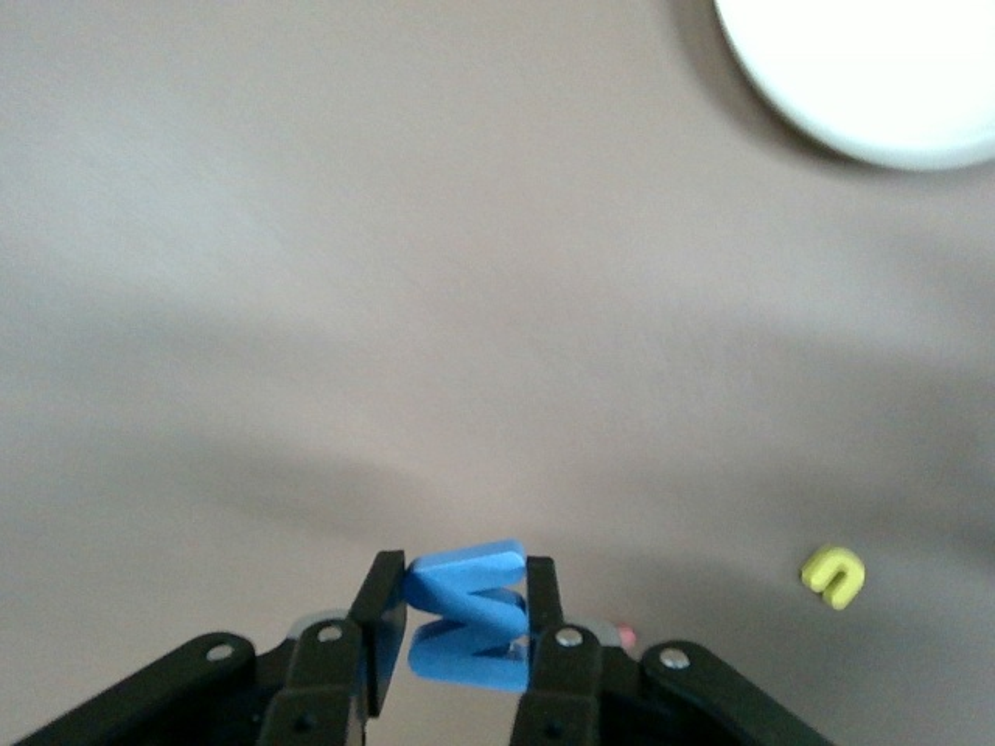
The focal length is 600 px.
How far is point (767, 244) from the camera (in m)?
0.292
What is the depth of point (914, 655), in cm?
30.5
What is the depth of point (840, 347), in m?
0.296
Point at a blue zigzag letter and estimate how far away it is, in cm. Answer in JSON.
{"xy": [467, 572], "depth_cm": 14.4}
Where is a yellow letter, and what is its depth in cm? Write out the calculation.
Location: (835, 575)
Opposite edges: (812, 555), (858, 593)
Size in pixels = √((858 − 812)² + (593 − 555)²) = 60 px
Actual size ≈ 2.8 cm
Distance = focal length × actual size ÷ size in pixels = 600 × 2.8 ÷ 60 = 28.0 cm
